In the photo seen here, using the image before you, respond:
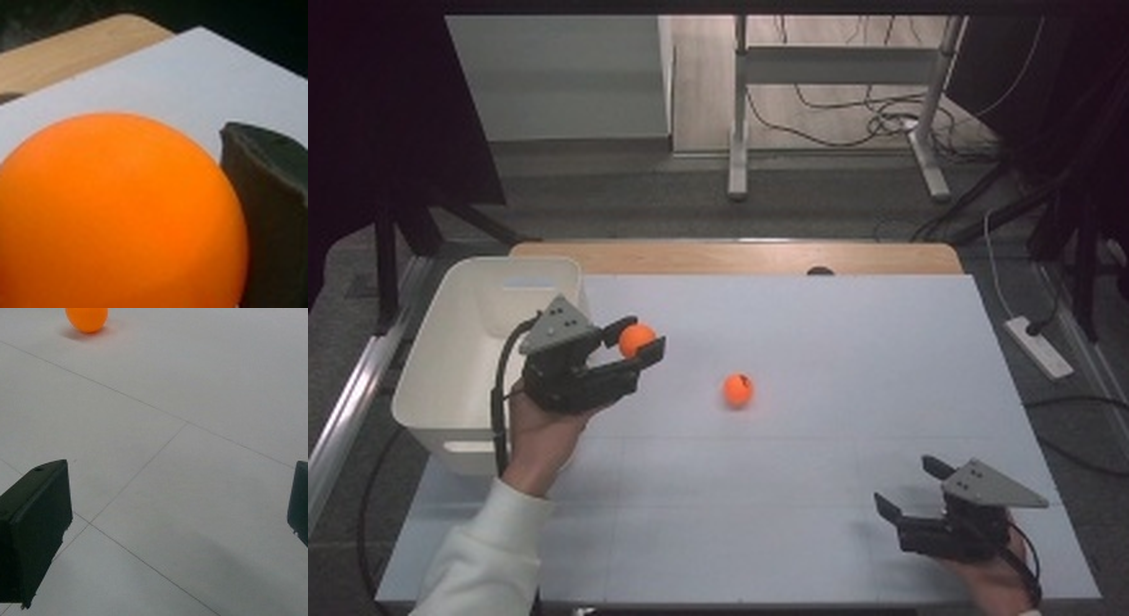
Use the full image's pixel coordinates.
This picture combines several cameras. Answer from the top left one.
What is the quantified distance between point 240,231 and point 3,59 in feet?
1.809

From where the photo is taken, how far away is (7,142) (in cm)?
46.2

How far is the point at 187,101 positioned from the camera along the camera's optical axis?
56.3 cm

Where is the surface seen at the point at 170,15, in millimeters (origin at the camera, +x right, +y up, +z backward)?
(36, 360, -1660)

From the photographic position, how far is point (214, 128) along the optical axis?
53.4 cm

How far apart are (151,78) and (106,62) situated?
8.1 centimetres

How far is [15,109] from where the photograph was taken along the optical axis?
502 mm

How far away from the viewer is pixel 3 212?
0.092m

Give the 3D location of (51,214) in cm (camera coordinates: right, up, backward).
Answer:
(-1.5, -0.9, -8.8)

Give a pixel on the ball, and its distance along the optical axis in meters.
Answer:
(109,248), 0.086 meters

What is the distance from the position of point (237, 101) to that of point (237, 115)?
2.3 centimetres

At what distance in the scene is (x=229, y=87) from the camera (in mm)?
598

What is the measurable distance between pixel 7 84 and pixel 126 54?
15.0 centimetres

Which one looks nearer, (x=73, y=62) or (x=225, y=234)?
(x=225, y=234)

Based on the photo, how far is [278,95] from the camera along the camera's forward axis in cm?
60.1

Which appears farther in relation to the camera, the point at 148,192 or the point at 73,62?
the point at 73,62

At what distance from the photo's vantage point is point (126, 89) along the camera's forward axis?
55.9cm
